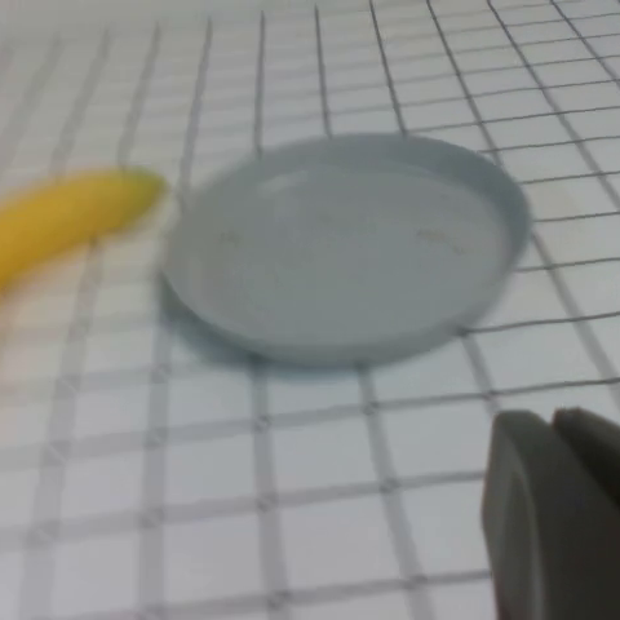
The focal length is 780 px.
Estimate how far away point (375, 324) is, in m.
0.37
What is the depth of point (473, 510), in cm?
28.8
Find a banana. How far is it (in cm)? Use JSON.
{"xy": [49, 218], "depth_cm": 44.6}
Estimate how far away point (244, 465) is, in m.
0.33
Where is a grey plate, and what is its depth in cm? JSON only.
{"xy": [350, 248], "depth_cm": 42.2}
